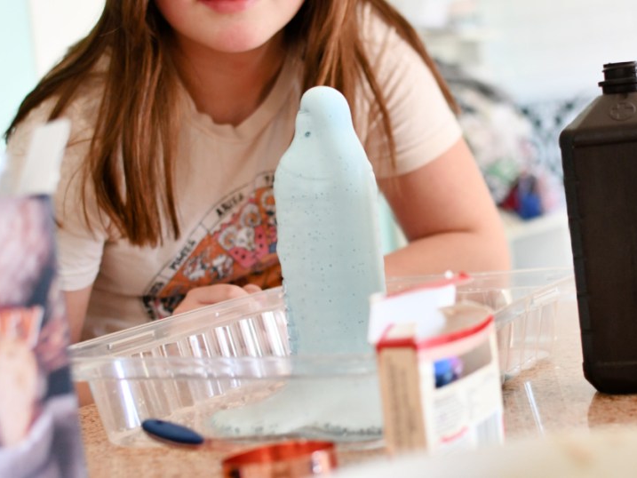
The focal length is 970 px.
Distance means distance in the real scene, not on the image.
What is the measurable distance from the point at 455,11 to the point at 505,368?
3150mm

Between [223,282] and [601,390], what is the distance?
731 mm

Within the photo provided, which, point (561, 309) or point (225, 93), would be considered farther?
point (225, 93)

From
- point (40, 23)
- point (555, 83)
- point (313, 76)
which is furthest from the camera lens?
point (555, 83)

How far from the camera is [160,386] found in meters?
0.77

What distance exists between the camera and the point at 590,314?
68 cm

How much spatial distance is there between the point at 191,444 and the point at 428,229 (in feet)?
2.86

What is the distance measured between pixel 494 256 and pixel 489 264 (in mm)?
24

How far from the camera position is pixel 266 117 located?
1.39 m

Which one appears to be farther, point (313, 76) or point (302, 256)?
point (313, 76)

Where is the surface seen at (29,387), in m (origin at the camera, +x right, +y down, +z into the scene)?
(-0.14, 0.07, 0.49)

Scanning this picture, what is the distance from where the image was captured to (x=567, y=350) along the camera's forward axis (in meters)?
0.89

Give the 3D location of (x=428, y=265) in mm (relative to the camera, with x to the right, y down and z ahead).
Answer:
(152, 36, 1335)

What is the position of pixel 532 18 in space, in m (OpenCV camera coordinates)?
(0.89, -0.92, 4.00)

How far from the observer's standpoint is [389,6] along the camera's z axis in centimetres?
149

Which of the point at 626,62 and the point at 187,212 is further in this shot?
the point at 187,212

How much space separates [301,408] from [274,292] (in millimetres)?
359

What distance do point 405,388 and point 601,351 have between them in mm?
256

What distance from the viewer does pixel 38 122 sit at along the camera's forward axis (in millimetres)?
1278

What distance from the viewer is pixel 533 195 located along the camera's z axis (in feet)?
11.1

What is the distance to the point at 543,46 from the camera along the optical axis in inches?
156

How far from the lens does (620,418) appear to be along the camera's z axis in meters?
0.64

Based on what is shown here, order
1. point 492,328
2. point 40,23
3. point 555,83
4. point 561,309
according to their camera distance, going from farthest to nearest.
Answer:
1. point 555,83
2. point 40,23
3. point 561,309
4. point 492,328
